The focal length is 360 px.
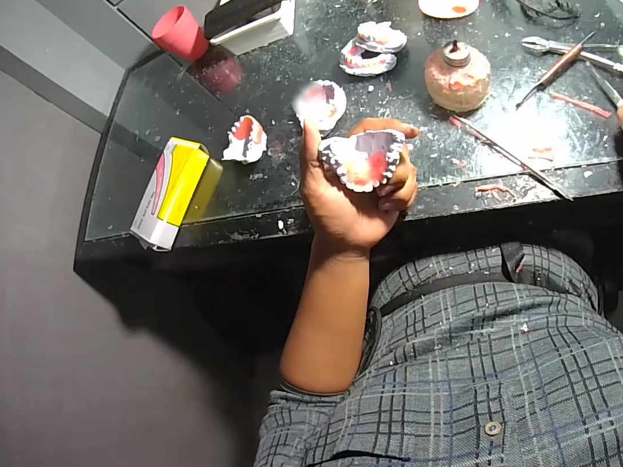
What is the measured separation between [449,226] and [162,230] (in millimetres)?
392

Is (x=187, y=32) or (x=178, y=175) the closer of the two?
(x=178, y=175)

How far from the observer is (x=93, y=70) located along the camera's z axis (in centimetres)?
63.0

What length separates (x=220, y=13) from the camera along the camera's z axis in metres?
0.50

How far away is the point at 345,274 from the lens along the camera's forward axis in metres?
0.37

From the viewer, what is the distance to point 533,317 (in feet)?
0.90

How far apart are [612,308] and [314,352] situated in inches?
22.36

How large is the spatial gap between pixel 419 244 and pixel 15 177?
29.68 inches

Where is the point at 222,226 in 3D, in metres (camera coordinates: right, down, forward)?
(-0.118, -0.008, 0.459)

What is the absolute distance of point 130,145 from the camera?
608mm

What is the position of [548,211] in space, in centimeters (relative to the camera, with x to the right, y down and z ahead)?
(30.7, -2.5, 38.8)

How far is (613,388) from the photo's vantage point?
16.5 cm

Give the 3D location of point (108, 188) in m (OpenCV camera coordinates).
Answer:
(-0.398, -0.082, 0.606)

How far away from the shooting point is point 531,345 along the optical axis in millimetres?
252

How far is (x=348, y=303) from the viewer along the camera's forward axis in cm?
37.9

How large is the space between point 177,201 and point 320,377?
30.2 cm

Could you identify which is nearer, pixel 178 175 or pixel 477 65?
pixel 477 65

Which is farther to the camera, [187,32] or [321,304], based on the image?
[187,32]

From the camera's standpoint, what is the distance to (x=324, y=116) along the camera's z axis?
404 millimetres

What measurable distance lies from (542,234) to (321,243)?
30.0cm

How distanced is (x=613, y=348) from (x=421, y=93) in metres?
0.34

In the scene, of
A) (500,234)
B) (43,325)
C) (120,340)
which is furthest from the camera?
(120,340)

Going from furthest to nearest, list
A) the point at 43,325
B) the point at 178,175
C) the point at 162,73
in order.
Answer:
the point at 162,73 > the point at 43,325 > the point at 178,175
